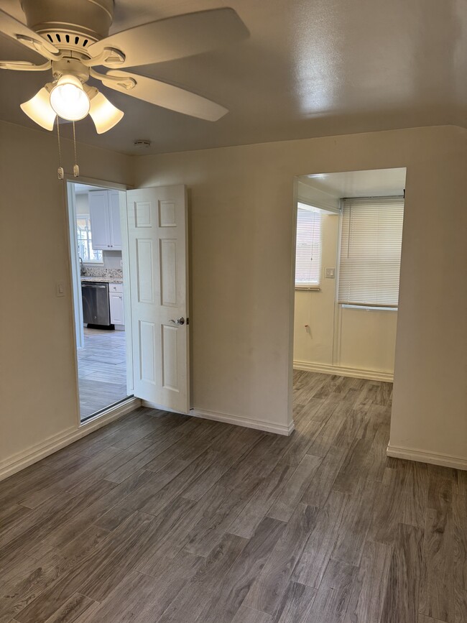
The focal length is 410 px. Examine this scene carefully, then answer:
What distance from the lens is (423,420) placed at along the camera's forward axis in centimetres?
306

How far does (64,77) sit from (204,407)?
3.07m

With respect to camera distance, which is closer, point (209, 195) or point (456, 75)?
point (456, 75)

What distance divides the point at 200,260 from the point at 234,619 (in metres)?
2.64

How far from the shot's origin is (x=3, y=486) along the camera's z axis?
8.93 feet

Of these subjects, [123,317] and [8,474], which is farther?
[123,317]

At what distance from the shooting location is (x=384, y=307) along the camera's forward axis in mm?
4879

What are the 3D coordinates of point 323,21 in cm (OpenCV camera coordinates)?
(32, -101, 144)

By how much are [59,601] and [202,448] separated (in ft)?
5.06

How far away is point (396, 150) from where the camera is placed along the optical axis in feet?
9.39

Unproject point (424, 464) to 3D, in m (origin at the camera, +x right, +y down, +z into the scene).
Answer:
(1.42, 1.13, 3.05)

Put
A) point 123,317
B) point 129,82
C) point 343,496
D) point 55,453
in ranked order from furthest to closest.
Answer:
point 123,317 → point 55,453 → point 343,496 → point 129,82

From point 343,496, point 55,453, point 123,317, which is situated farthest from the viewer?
point 123,317

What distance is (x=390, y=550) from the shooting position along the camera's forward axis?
2184 millimetres

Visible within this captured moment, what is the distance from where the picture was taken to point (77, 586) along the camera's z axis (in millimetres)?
1943

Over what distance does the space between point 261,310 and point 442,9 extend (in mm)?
2390

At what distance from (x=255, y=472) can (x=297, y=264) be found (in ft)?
10.3

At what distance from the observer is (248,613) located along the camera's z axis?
1.81 m

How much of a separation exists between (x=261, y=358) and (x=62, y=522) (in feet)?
6.15

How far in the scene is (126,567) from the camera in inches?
81.1

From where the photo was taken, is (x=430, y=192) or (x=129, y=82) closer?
(x=129, y=82)

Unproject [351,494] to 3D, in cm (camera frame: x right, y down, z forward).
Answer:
(77, 119, 269)

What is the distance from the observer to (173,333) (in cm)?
368
